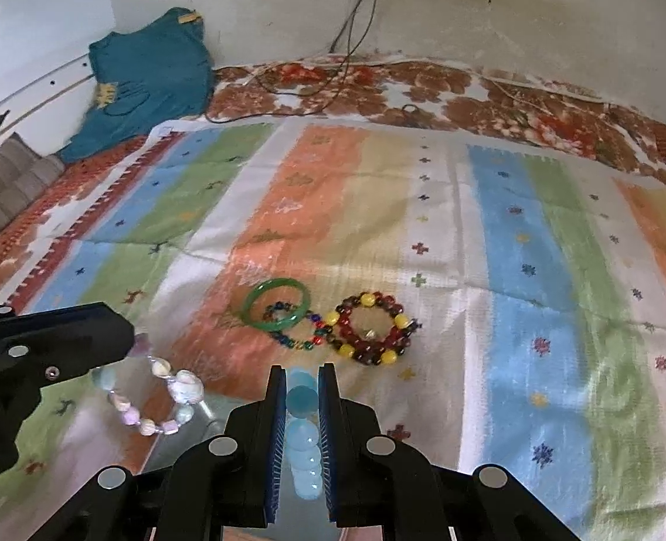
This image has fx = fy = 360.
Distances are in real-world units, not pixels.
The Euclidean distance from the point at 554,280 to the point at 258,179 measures 45.9 cm.
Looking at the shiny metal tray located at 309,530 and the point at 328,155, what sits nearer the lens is the shiny metal tray located at 309,530.
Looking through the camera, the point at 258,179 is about 56.3 cm away.
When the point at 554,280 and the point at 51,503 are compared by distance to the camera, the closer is the point at 51,503.
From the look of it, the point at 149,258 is 44.1 cm from the camera.
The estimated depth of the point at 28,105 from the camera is 68.9 cm.
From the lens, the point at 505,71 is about 79.0 cm away.
